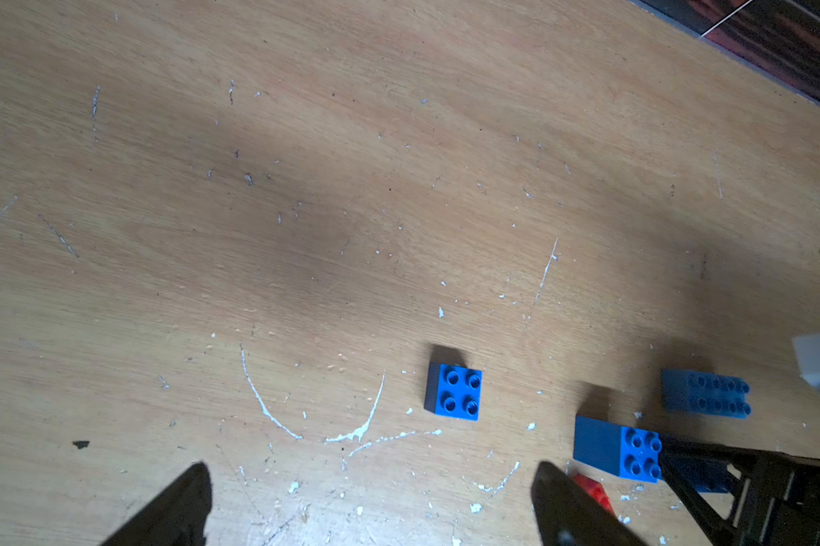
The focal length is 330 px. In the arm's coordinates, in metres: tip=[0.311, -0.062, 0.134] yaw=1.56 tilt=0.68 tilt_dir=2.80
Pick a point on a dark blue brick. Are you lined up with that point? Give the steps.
Dark blue brick: at (455, 383)
Spot straight below the gripper: (314, 407)
Error right in the picture: about 0.092 m
Error up in the picture: about 0.014 m
Picture right, in the arm's axes = (cos(yaw), sin(yaw)) = (cos(1.56), sin(1.56)) = (0.011, 1.000)
Picture up, in the arm's axes = (-sin(yaw), cos(yaw)) = (-1.000, 0.011)
Move = error right * picture right + error up * picture up = 0.092 * (0.011, 1.000) + 0.014 * (-1.000, 0.011) = (-0.013, 0.092) m
Goal = tip + move = (0.311, -0.062) + (-0.013, 0.092) = (0.298, 0.030) m
Distance to move = sqrt((-0.013)^2 + 0.092^2) = 0.093 m
Lined up (within 0.02 m)? 0.093 >= 0.02, so no
